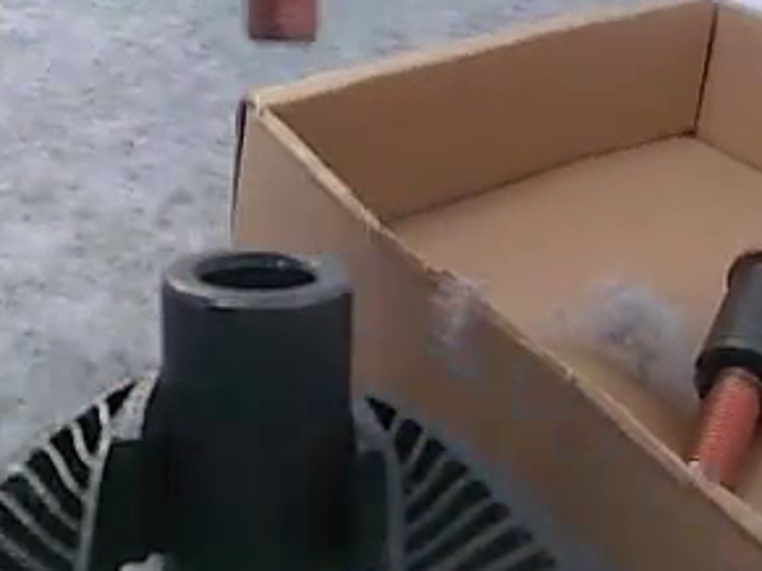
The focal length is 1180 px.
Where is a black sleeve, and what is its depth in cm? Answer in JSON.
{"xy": [250, 443], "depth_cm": 10.9}
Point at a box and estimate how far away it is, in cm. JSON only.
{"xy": [616, 504], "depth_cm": 16.3}
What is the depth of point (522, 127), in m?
0.28
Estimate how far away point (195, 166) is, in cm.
28.9
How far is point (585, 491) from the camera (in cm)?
16.7
